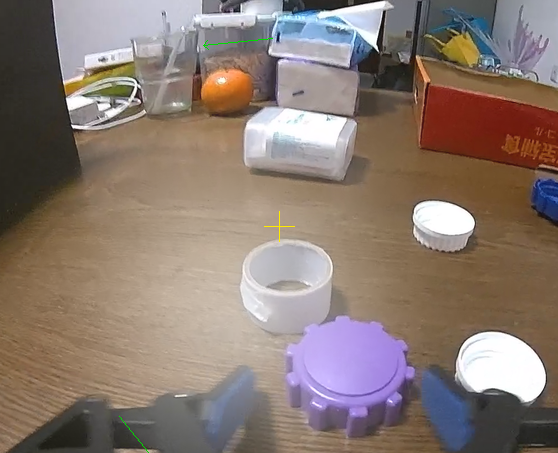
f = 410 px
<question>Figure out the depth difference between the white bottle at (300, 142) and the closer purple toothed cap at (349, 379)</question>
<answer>179mm</answer>
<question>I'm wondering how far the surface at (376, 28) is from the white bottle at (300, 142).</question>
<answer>284mm</answer>
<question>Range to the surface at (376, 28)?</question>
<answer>494mm</answer>
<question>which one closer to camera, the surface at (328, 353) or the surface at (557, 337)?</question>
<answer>the surface at (328, 353)</answer>
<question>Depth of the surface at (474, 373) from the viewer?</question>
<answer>149mm</answer>
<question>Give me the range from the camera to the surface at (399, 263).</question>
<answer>241mm</answer>
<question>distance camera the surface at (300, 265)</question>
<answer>213mm</answer>
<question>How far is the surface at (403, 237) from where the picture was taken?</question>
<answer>265mm</answer>
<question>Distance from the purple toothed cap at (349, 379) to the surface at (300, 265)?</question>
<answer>82mm</answer>
